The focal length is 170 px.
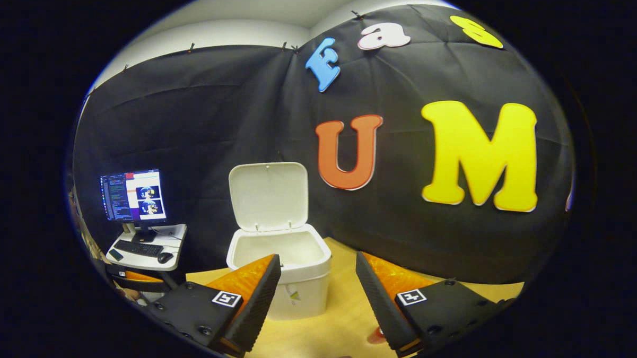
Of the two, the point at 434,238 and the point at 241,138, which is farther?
the point at 241,138

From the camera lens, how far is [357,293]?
1.347 feet

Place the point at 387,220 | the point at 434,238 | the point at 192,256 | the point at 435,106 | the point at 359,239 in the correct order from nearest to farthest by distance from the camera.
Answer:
the point at 435,106 → the point at 434,238 → the point at 387,220 → the point at 359,239 → the point at 192,256

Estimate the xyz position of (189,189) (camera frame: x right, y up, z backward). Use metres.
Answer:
(-0.795, -0.069, -0.823)

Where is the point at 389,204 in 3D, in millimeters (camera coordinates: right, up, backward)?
(216, -90, -484)

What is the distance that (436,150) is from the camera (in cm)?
35.6

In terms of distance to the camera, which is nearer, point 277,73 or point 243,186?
point 243,186

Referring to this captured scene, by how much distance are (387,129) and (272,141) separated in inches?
25.95

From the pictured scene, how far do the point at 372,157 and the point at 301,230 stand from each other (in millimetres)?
327

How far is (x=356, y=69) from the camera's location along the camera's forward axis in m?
0.479

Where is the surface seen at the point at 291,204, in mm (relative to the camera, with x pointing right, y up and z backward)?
(-70, -75, -430)

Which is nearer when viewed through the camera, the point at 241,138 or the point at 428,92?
the point at 428,92

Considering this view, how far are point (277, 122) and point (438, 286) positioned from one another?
1.009 metres

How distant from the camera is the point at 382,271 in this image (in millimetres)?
104

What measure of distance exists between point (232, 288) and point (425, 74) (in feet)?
1.950

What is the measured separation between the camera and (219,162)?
89.0cm

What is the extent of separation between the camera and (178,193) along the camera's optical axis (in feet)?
2.546

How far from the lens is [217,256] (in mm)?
880

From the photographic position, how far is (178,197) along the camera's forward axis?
77.4cm

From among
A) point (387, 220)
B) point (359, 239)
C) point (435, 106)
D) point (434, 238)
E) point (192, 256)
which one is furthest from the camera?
point (192, 256)

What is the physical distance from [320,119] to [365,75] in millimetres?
283

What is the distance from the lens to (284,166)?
1.311ft

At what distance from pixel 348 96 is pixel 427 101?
0.290 metres
